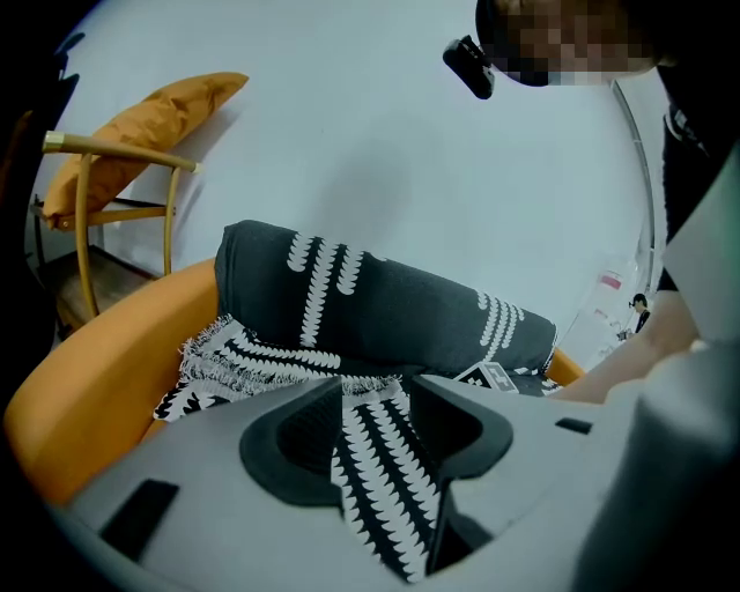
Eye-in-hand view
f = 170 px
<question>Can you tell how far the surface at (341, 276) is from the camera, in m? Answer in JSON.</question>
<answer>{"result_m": 0.440}</answer>
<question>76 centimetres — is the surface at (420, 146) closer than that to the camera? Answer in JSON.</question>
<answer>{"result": true}</answer>
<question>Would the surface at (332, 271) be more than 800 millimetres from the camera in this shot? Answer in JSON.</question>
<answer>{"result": false}</answer>
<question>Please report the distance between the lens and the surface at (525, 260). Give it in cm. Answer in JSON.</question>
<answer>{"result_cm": 58.7}</answer>
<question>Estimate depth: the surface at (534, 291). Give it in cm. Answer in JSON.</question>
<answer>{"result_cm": 67.0}</answer>
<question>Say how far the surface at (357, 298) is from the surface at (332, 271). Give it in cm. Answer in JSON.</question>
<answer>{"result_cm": 9.7}</answer>
